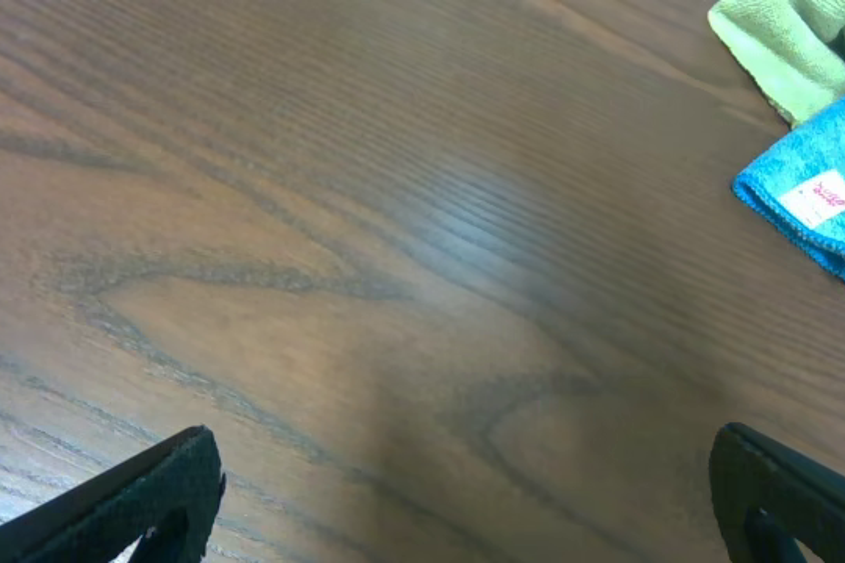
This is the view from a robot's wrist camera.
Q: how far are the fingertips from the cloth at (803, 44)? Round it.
about 12 in
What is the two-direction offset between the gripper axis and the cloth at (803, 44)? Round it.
8 in right / 3 in up
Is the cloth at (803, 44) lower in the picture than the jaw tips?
no
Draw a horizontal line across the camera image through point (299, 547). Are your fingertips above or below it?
above
